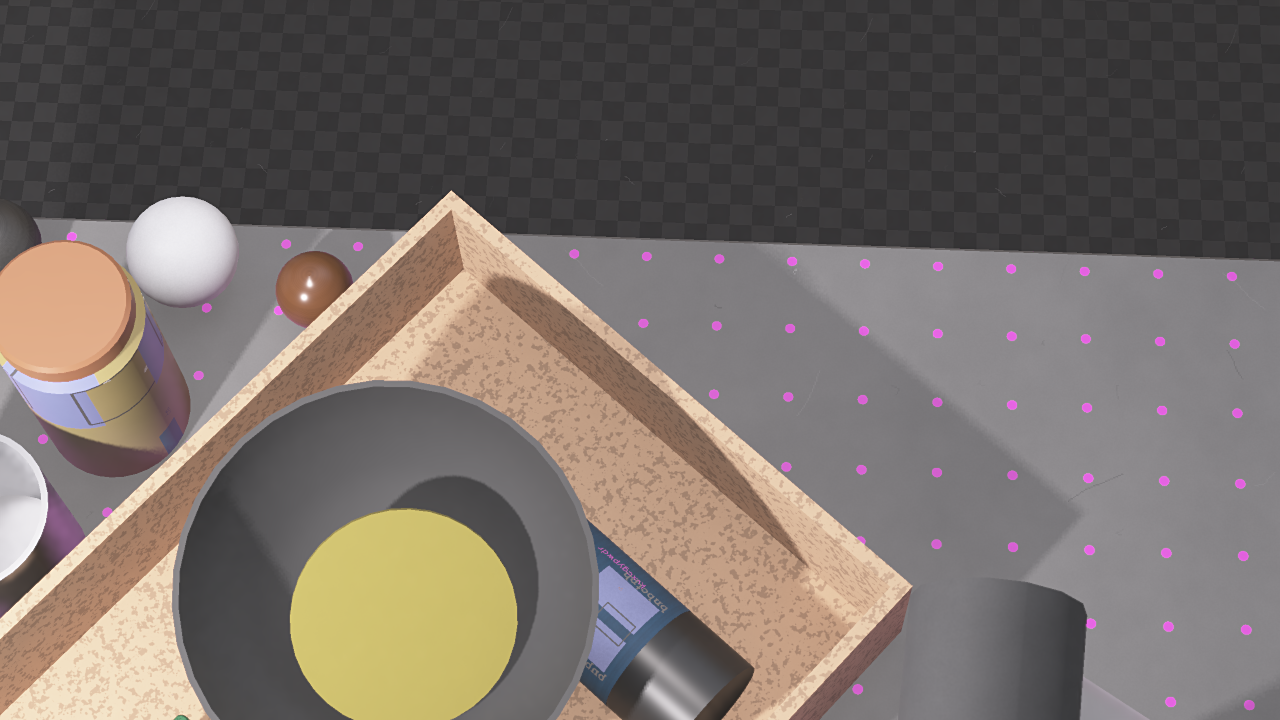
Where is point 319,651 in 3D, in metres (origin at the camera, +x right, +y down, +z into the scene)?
(-0.147, 0.134, 1.196)

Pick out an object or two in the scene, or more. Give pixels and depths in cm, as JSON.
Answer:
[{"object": "coaster", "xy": [403, 617], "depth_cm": 119.8}, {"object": "jar", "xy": [90, 359], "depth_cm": 118.6}]

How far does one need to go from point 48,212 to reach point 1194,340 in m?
1.240

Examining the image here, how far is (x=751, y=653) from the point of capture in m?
1.269

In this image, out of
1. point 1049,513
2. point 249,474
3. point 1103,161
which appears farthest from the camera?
point 1103,161

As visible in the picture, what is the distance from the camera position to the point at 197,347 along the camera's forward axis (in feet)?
4.394

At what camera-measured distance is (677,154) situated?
227.7 centimetres

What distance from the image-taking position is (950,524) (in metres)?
1.294

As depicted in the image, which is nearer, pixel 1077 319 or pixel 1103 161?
pixel 1077 319

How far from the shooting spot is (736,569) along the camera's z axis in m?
1.285

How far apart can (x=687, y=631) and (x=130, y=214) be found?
117.7 centimetres

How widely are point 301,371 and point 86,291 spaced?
0.399 feet

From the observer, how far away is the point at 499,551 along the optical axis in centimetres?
123.1

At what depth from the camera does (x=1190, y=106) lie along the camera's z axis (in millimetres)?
2284

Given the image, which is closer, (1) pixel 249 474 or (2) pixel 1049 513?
(1) pixel 249 474

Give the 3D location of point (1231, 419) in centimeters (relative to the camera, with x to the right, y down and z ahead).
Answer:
(29.8, 3.0, 131.2)

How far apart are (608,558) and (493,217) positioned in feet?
3.462

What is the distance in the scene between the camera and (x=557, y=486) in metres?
1.184
